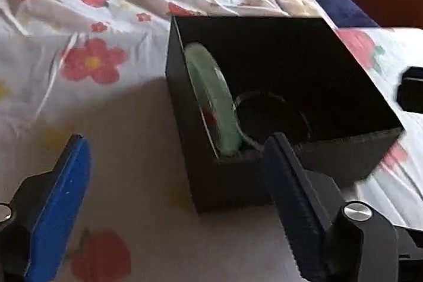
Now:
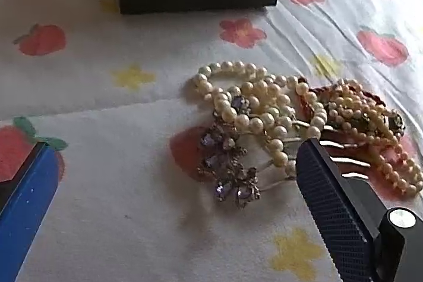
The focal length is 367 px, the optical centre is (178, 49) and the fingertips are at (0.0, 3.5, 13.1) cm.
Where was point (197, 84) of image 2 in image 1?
out of view
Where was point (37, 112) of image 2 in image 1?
out of view
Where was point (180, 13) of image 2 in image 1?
[266, 204]
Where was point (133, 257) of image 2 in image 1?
out of view
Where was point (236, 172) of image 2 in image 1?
out of view
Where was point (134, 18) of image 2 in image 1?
[213, 218]
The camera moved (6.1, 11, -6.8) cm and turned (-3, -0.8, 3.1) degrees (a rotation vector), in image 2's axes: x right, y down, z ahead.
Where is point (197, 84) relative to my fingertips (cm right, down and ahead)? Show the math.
Same point in image 1: out of view, so can't triangulate
Depth by eye ≈ 22.0 cm
Right of the camera = (x - centre x) · depth / focal length = (197 - 178) · 22.0 / 367 = 1.1 cm
Down from the camera = (y - centre y) · depth / focal length = (84 - 49) · 22.0 / 367 = 2.1 cm
From the fingertips = (right, down, depth) - fingertips = (1.1, 2.1, 22.0) - (0.0, 3.5, 13.1) = (1.1, -1.4, 8.9) cm
Between the fingers? no
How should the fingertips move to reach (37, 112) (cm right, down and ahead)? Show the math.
Same point in image 1: out of view, so can't triangulate
Depth by eye ≈ 19.4 cm
Right of the camera ≈ -8.0 cm
Down from the camera ≈ 3.6 cm
From the fingertips = (right, down, depth) - fingertips = (-8.0, 3.6, 19.4) - (0.0, 3.5, 13.1) = (-8.0, 0.1, 6.3) cm
Between the fingers? no
